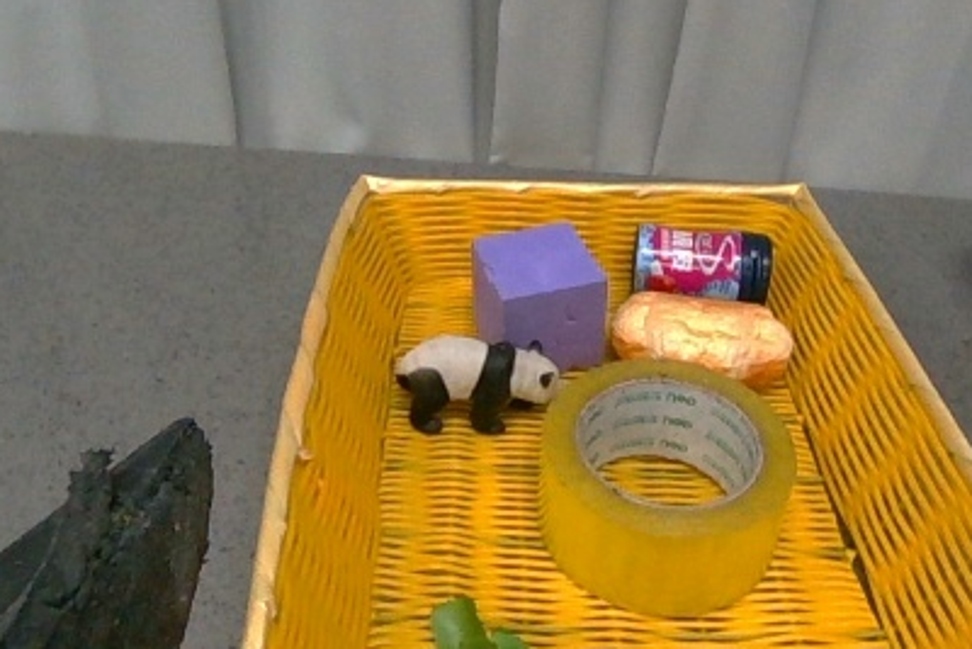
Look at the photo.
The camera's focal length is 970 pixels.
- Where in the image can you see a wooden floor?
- I can't spot any wooden floor.
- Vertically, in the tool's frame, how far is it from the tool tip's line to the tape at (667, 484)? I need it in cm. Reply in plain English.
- 25.2 cm down in the wrist view.
